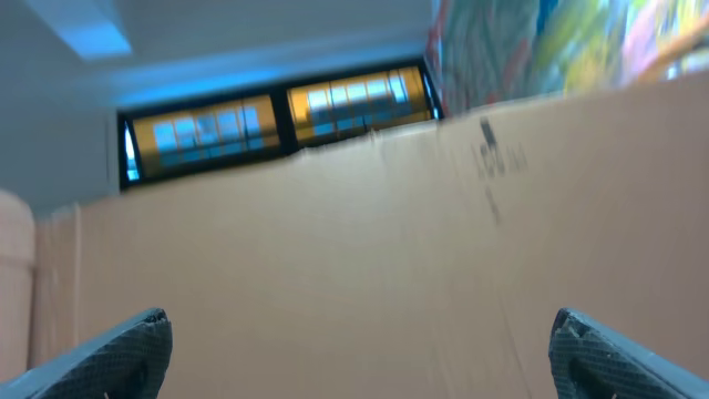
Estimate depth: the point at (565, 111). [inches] 32.1 in.
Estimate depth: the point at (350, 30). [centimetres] 293.3 cm.
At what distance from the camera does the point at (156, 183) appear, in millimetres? 2901 mm.
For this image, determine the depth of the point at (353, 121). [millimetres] 3083 mm.
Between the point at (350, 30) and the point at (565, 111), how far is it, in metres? 2.481 m.
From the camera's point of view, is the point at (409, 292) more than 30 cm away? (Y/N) Y.
